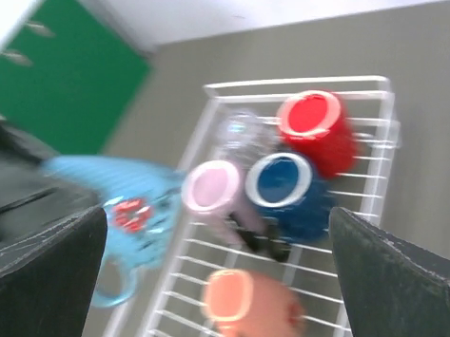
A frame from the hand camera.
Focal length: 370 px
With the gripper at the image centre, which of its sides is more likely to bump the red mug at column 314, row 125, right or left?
Right
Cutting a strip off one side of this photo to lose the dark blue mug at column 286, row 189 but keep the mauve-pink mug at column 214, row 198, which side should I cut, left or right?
Right
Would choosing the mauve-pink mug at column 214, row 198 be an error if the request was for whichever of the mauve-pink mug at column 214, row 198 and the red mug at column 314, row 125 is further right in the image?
Yes
